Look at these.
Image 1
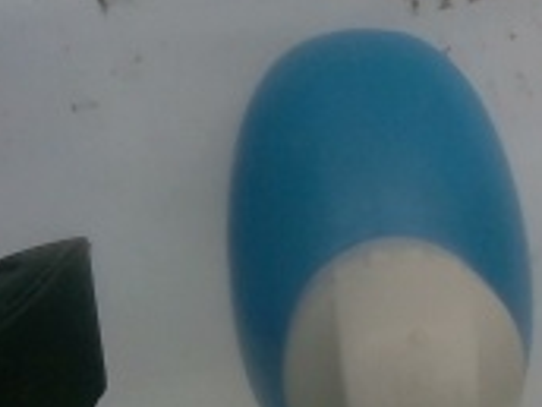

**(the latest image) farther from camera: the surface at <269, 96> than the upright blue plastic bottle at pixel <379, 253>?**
yes

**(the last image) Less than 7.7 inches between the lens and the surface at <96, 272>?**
no

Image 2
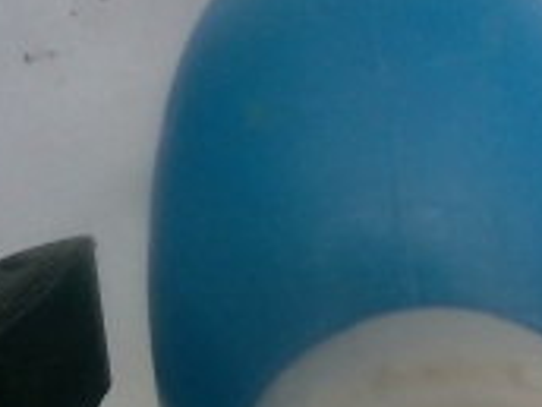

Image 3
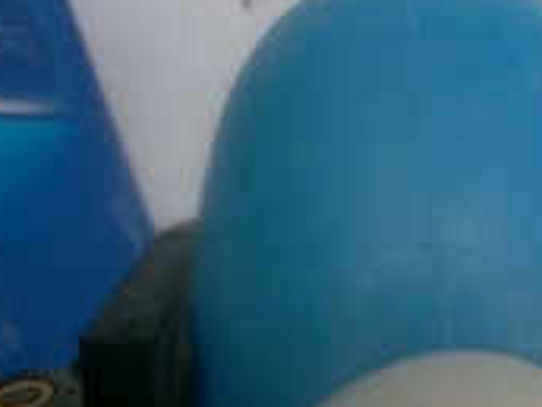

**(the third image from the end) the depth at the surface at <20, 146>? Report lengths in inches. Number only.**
11.0

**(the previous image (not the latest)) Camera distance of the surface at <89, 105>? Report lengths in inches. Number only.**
8.9

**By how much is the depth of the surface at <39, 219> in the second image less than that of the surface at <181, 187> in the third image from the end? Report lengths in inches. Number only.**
1.6

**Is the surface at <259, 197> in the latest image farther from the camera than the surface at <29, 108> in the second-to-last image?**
no

